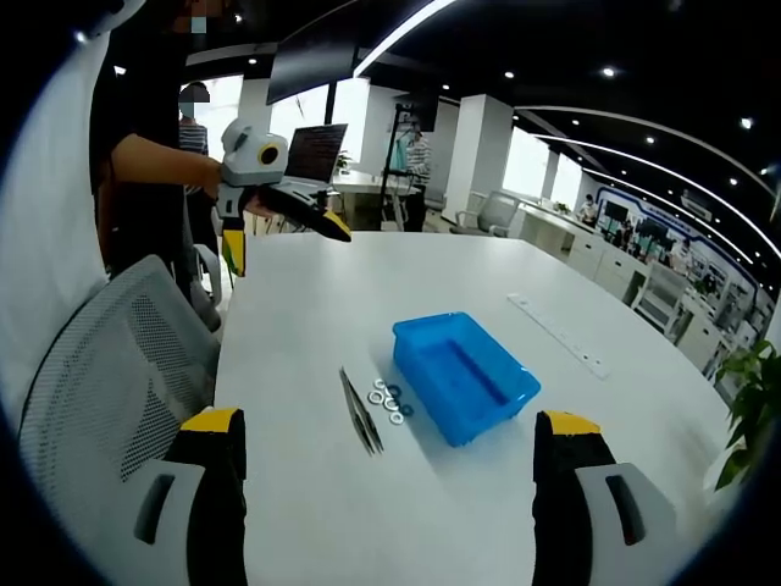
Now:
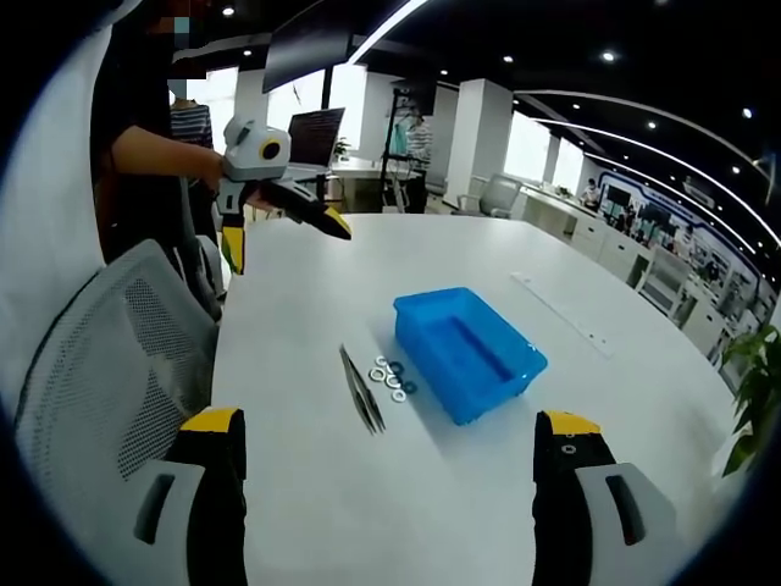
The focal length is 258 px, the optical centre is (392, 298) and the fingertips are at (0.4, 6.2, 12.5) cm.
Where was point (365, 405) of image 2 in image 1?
[364, 427]
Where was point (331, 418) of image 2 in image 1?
[330, 436]
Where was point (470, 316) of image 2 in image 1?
[466, 340]
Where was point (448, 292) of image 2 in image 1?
[445, 316]
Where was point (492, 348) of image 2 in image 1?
[487, 372]
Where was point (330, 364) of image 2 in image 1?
[329, 383]
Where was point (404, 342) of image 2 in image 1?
[402, 366]
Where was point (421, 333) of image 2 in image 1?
[418, 358]
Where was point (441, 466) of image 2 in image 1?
[436, 487]
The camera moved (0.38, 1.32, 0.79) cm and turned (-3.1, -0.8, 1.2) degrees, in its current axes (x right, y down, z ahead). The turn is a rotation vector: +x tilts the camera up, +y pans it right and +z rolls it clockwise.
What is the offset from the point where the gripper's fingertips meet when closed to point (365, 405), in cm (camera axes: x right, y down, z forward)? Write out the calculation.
Match in image 1: (364, 427)
Lens distortion: small
Without the rotation = (364, 427) rotated by (3.1, 0.8, -1.2) degrees = (371, 410)
Shift in x = 371 - 365 = 6 px, too small to triangulate
Estimated depth ≈ 24.4 cm
Right of the camera ≈ -2.7 cm
Down from the camera ≈ 10.9 cm
Offset = (right, down, depth) - fingertips = (-2.7, 10.9, 24.4) - (0.4, 6.2, 12.5) = (-3.1, 4.7, 11.9) cm
Is that point where the fingertips would close? no
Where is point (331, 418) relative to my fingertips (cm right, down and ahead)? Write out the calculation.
Match in image 1: (330, 436)
Lens distortion: too large to triangulate
Estimated depth ≈ 22.5 cm
Right of the camera ≈ -5.9 cm
Down from the camera ≈ 11.6 cm
Offset = (right, down, depth) - fingertips = (-5.9, 11.6, 22.5) - (0.4, 6.2, 12.5) = (-6.3, 5.4, 10.0) cm
Is that point where the fingertips would close? no
